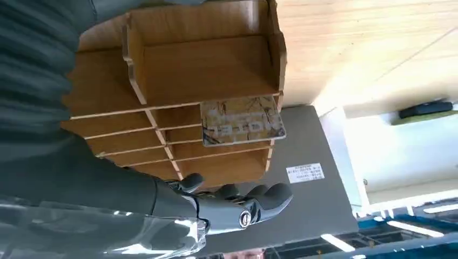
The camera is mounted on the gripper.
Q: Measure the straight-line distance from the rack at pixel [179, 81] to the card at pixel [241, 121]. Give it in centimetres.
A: 5.3 cm
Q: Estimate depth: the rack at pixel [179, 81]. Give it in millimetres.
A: 165 mm
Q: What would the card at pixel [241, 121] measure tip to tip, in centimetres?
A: 5.2 cm
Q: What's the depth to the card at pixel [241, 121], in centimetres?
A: 15.3 cm
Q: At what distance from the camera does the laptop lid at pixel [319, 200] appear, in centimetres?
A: 39.1 cm
